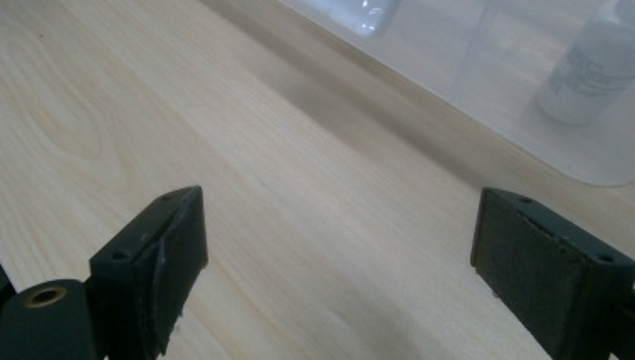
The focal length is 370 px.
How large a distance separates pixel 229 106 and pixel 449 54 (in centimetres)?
13.2

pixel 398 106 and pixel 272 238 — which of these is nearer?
pixel 272 238

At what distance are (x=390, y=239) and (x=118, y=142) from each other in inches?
5.96

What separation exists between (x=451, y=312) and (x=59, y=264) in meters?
0.172

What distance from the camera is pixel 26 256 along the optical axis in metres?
0.164

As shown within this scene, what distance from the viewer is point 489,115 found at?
0.194 m

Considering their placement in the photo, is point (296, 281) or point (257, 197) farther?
point (257, 197)

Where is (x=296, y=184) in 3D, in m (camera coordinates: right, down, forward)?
(-0.010, 0.002, 0.178)

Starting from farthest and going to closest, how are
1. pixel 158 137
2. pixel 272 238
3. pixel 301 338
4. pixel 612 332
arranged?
pixel 158 137, pixel 272 238, pixel 301 338, pixel 612 332

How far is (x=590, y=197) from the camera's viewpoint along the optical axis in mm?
170

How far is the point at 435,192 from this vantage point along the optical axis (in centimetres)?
17.3

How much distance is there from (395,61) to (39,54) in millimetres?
229

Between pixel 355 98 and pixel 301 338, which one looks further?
pixel 355 98

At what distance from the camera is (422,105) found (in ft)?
0.654

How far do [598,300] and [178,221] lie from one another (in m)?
0.083

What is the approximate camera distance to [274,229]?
16.7cm

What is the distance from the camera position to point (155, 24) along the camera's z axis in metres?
0.241

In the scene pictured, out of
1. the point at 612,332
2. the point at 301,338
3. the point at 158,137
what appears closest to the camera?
the point at 612,332

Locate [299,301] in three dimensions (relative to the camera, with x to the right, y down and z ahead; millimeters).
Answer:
(-7, 50, 151)

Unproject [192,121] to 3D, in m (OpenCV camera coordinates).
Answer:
(-0.069, -0.032, 0.199)

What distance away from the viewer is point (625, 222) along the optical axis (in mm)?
164

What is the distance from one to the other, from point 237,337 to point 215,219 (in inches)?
2.11

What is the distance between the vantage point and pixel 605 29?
150mm
